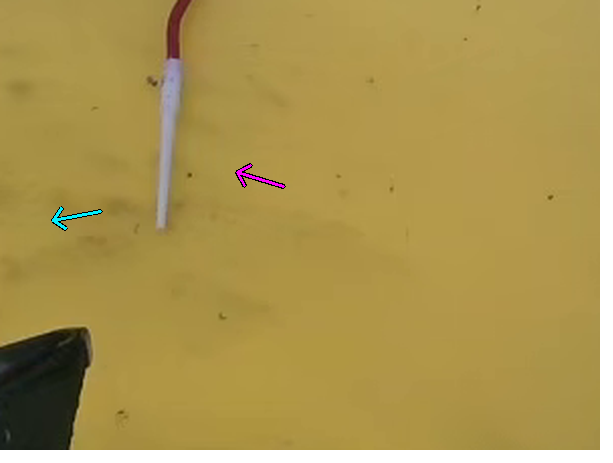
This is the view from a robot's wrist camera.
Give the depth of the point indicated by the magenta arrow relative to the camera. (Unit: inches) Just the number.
7.4
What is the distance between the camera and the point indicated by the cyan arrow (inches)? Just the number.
6.8
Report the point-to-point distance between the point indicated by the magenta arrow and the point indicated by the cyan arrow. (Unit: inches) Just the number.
1.7
